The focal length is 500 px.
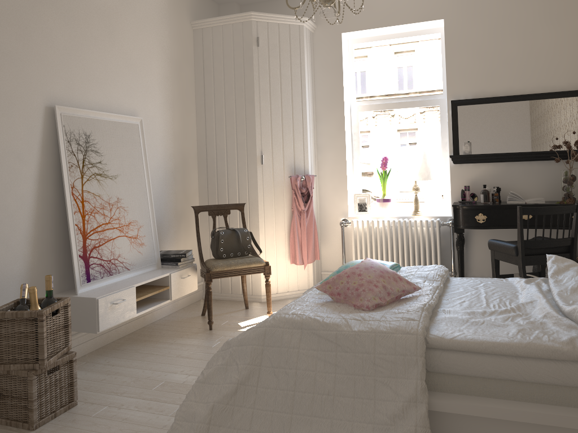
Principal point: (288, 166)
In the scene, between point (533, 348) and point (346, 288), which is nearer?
point (533, 348)

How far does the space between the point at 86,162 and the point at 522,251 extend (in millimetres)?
2952

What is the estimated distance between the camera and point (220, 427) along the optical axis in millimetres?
1972

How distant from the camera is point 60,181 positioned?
312cm

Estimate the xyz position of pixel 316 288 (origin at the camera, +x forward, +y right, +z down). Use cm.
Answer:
(246, 14, 60)

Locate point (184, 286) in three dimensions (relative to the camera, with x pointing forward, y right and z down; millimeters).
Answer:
(3772, -789, 908)

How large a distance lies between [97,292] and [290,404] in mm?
1618

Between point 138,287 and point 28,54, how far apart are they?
68.3 inches

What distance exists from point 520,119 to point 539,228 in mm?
968

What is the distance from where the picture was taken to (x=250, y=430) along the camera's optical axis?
6.42 ft

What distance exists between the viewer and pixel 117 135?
11.7ft

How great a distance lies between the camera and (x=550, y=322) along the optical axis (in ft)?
6.52

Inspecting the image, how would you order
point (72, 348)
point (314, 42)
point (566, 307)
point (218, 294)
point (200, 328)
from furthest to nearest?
1. point (314, 42)
2. point (218, 294)
3. point (200, 328)
4. point (72, 348)
5. point (566, 307)

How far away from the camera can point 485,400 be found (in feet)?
5.97

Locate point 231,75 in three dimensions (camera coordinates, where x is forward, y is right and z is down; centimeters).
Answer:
(453, -52, -83)

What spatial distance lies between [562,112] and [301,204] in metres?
2.34

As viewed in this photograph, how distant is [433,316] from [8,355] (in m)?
1.96

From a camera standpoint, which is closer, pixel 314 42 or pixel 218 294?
pixel 218 294

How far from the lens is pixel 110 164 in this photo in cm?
345

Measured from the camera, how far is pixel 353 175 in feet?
16.5

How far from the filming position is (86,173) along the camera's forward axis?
10.6 ft

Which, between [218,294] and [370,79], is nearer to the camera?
[218,294]

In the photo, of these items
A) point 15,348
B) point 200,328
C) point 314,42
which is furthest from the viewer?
point 314,42
